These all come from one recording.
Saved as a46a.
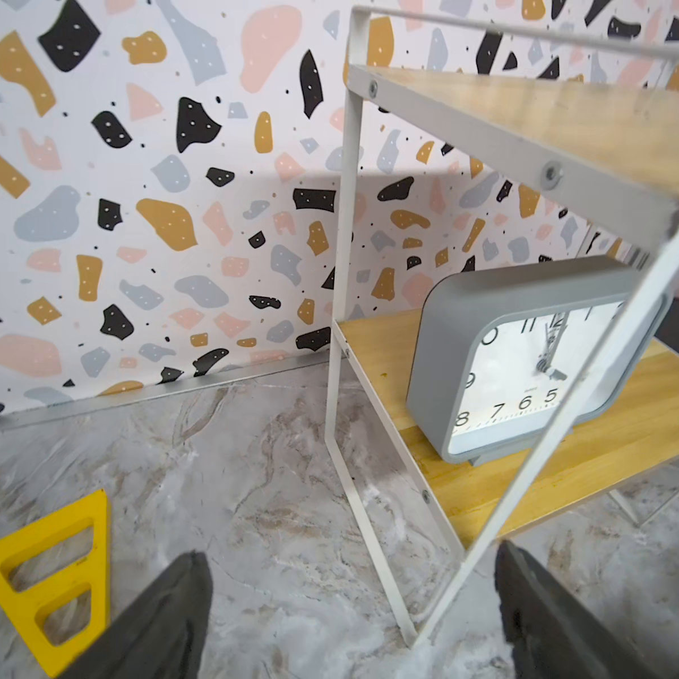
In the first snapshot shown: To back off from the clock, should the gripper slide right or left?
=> Left.
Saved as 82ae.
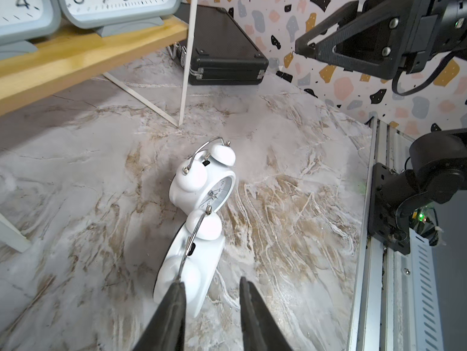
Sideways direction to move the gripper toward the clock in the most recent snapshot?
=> Left.
